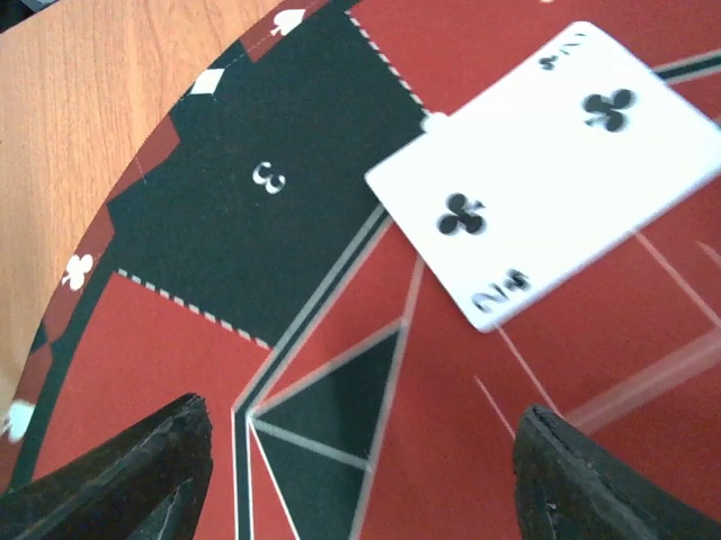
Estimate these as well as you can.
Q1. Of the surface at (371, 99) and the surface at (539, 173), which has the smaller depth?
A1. The surface at (539, 173).

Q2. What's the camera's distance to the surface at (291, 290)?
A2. 14.6cm.

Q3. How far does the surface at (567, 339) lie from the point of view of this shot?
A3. 11.7cm.

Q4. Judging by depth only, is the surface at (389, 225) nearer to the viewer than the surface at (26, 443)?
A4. Yes.

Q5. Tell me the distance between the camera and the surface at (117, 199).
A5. 18.2cm.

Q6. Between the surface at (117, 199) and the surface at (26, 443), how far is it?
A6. 9.9cm.

